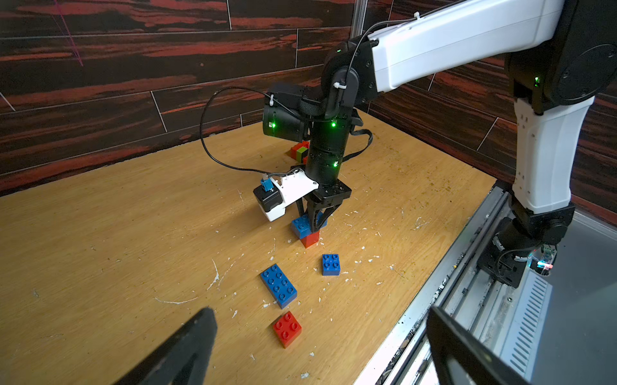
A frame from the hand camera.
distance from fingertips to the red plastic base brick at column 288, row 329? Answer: Close to 10.4 inches.
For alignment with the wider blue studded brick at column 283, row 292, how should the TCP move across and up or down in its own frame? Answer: Go 2.1 inches to the left and 8.1 inches down.
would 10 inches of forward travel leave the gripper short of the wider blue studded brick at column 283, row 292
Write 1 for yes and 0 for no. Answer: 0
